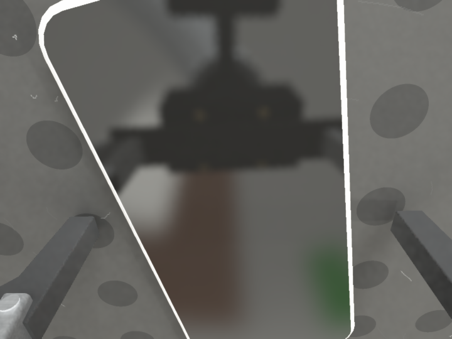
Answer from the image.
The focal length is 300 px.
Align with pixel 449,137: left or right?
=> Pixel 449,137? right.
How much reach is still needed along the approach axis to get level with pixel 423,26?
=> Approx. 0.5 centimetres.
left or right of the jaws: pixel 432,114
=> Confirmed: right.
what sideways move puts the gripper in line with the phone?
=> My estimate is 0.7 centimetres left.
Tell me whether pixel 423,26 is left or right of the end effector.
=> Easy: right.
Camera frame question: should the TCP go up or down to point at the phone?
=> Shift up, then it points at the phone.
